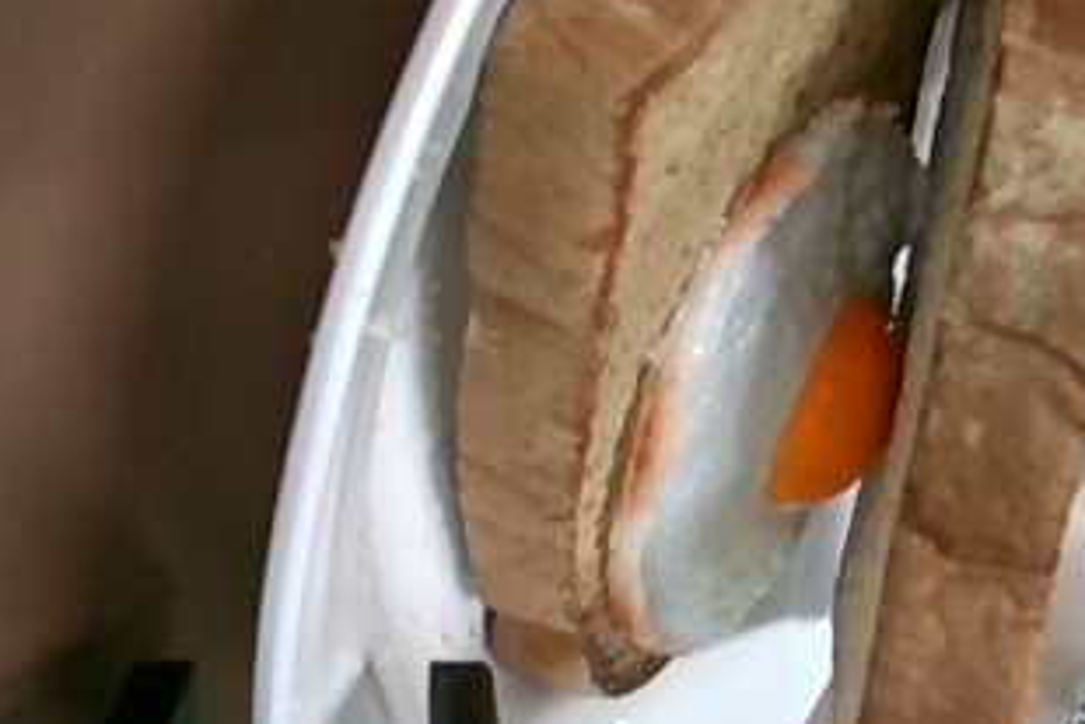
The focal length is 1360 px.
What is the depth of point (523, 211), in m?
0.135
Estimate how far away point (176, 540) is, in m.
0.151
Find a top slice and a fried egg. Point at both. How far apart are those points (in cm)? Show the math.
Top slice: pixel (1051, 316), depth ≈ 14.9 cm
Fried egg: pixel (806, 389), depth ≈ 17.7 cm
Gap in the image plane ≈ 2.2 cm
Depth gap = 17.7 - 14.9 = 2.8 cm
Straight-line distance = sqrt(gap in the image plane^2 + depth gap^2) = sqrt(2.2^2 + 2.8^2) = 3.6 cm
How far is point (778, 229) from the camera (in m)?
0.162
